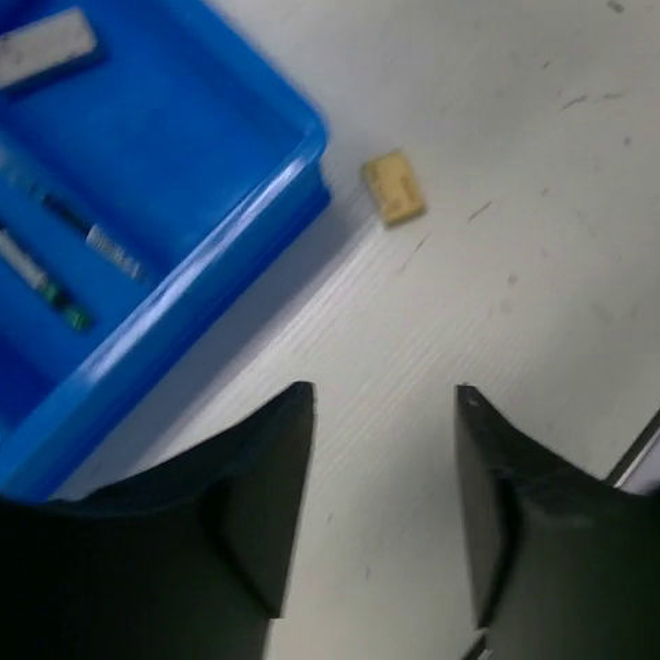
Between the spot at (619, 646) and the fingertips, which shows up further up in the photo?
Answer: The fingertips
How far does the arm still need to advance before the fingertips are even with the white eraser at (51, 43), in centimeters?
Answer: 19.2
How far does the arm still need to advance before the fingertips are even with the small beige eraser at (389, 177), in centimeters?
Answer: 15.4
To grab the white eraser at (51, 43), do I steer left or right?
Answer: left
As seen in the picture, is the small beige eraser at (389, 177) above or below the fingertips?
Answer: Above
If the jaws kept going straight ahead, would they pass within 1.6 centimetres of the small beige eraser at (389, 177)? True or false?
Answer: False
